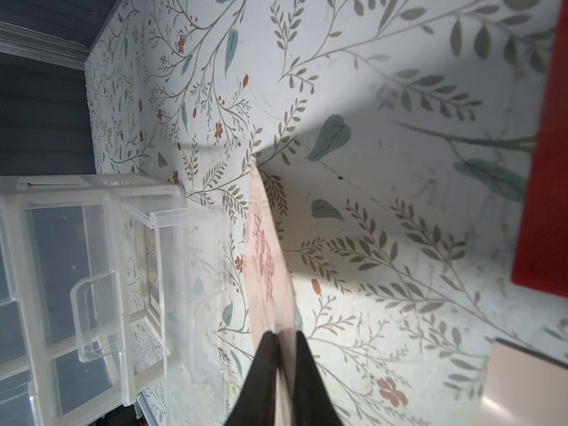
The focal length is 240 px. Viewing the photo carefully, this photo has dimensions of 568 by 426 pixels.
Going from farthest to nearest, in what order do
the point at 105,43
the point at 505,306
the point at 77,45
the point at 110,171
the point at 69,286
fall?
the point at 77,45
the point at 110,171
the point at 105,43
the point at 69,286
the point at 505,306

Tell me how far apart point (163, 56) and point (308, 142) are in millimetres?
234

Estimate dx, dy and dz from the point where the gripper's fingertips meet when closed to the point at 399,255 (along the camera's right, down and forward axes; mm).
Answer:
(55, -30, 21)

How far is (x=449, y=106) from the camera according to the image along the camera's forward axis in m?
0.10

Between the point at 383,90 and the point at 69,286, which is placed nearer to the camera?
the point at 383,90

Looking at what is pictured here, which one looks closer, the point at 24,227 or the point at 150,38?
the point at 24,227

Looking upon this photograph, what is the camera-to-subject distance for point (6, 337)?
196 mm

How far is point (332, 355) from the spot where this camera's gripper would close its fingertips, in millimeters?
74

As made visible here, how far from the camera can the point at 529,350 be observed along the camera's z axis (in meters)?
0.09

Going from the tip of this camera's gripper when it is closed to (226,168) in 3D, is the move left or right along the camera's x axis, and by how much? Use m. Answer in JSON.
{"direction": "left", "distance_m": 0.052}

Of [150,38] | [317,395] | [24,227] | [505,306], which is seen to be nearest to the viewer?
[317,395]

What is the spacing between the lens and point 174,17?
0.797ft

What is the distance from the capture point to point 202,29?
0.21 metres

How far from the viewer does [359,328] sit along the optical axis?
0.451 feet

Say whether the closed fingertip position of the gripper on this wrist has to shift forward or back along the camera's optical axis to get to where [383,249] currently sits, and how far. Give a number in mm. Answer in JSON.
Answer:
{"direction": "forward", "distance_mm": 26}

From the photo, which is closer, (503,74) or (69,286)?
(503,74)

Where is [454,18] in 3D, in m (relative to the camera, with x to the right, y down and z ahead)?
(0.066, -0.070, 0.090)

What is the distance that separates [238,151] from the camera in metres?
0.20

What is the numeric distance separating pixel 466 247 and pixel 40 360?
0.32 m

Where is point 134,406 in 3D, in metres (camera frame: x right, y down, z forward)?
(-0.332, 0.402, 0.538)

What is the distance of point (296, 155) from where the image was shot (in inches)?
6.06

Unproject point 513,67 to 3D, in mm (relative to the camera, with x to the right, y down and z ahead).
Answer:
(79, -47, 81)

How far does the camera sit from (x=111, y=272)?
0.785 ft

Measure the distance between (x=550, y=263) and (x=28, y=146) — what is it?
34.76 inches

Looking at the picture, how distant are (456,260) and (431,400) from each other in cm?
6.6

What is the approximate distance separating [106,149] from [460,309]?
2.072 ft

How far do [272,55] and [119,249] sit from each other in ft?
0.72
